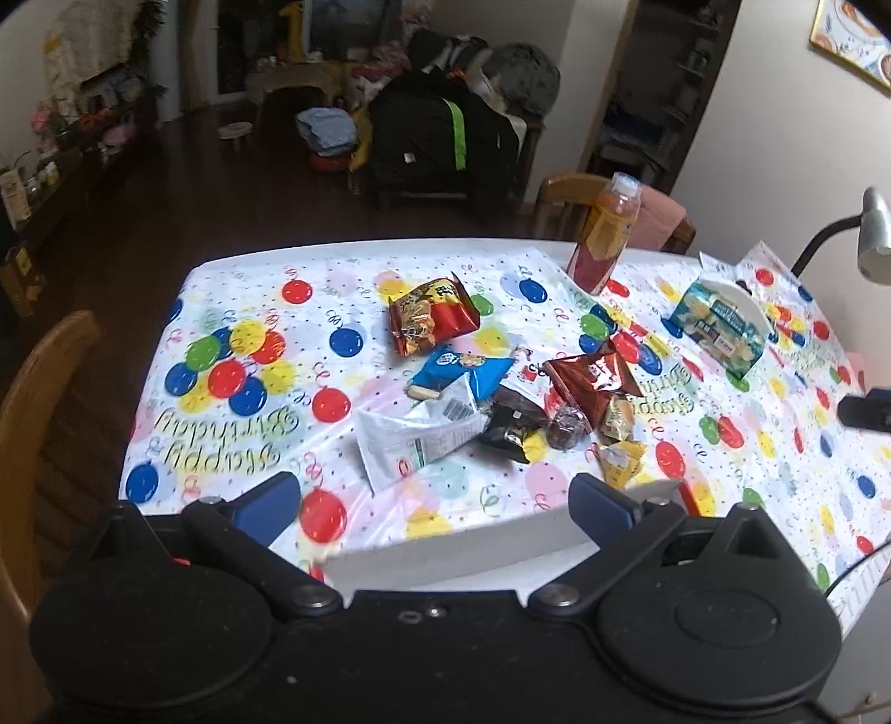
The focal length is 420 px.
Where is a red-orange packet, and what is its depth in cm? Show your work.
Pixel: (437, 310)
Edges: (392, 331), (469, 298)
Span in the image = sqrt((469 - 392)**2 + (331 - 298)**2) = 84 px
True span ~ 9.2 cm
Distance = focal length * true span / span in the image = 420 * 9.2 / 84 = 46.0 cm
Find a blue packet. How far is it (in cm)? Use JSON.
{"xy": [444, 365], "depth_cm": 42.4}
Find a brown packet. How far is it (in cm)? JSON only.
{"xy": [589, 380], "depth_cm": 41.8}
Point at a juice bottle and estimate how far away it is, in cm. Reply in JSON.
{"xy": [617, 204], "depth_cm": 48.9}
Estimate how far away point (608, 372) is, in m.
0.42
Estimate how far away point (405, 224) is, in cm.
194.8
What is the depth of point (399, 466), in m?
0.36
